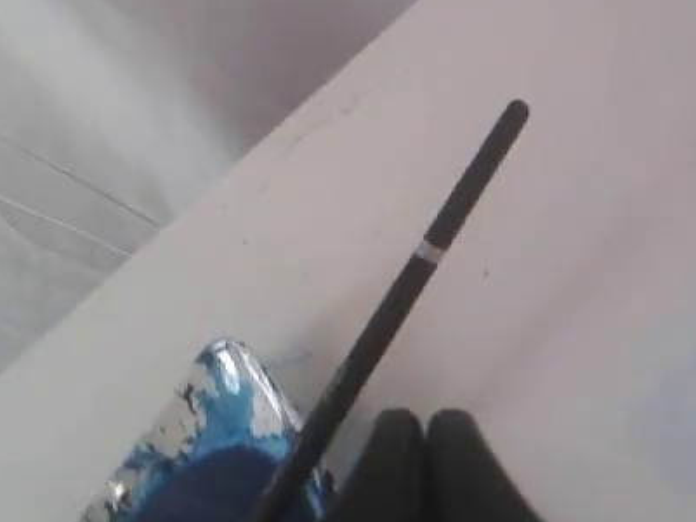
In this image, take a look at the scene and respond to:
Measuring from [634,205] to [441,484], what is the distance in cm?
20.3

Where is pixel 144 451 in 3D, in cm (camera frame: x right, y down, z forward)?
(-9.5, 9.0, 41.4)

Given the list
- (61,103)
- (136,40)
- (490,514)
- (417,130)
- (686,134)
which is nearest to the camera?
(490,514)

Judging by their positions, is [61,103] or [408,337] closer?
[408,337]

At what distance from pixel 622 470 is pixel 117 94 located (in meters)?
0.458

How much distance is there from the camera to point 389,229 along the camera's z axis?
0.374 metres

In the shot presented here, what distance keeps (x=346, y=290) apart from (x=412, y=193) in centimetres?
5.2

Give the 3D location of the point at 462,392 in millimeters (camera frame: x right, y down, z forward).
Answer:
(40, 46, 297)

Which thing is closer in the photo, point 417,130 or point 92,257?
point 417,130

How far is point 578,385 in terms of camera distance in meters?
0.261

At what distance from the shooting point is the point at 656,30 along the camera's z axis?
0.303m

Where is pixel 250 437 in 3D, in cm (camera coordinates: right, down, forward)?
(-4.1, 7.5, 36.8)

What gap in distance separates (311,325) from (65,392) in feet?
0.816

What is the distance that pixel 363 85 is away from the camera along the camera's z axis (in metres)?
0.449

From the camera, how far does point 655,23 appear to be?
30.5cm

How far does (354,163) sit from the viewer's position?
42.1 centimetres

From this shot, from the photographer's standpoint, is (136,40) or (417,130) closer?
(417,130)

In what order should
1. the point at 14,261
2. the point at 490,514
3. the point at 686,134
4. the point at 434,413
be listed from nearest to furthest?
the point at 490,514 → the point at 686,134 → the point at 434,413 → the point at 14,261

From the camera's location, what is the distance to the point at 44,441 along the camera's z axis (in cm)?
55.7

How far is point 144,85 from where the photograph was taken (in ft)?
1.916

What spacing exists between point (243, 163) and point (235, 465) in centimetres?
20.8

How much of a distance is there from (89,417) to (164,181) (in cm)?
20.6

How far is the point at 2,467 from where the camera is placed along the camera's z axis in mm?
590
